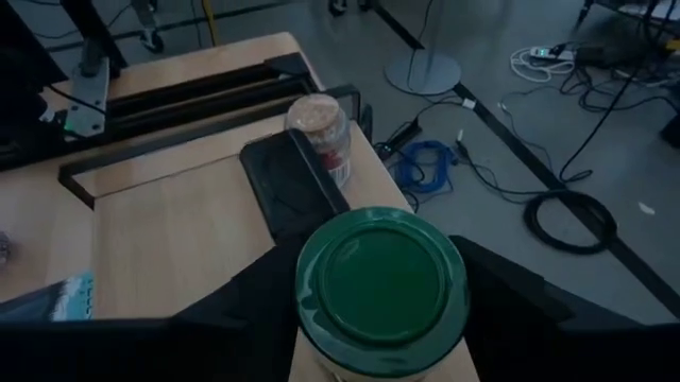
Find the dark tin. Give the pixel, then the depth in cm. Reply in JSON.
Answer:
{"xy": [292, 191], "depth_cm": 13.9}

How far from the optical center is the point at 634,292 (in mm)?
1103

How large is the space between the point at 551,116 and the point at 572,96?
210 millimetres

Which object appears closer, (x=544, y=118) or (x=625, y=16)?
(x=544, y=118)

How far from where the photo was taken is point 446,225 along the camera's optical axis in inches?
50.06

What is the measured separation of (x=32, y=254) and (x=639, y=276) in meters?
1.54

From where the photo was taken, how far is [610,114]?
1.60 metres

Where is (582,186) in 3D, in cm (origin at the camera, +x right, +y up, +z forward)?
(94.9, 2.6, 135.9)

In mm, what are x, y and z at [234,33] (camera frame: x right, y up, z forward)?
(-673, 988, 2131)

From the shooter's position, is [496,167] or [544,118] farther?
[544,118]

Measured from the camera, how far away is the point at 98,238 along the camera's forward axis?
219mm

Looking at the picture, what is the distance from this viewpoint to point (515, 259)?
1.18 metres

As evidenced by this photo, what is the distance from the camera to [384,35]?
2.06 meters

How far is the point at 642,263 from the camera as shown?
1.16m

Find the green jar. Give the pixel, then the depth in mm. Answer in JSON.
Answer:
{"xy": [379, 287], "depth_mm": 84}

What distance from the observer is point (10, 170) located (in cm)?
45.4

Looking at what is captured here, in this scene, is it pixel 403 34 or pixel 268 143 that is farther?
pixel 403 34

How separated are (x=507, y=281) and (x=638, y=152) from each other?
185.4cm

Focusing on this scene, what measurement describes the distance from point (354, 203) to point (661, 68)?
2.27m
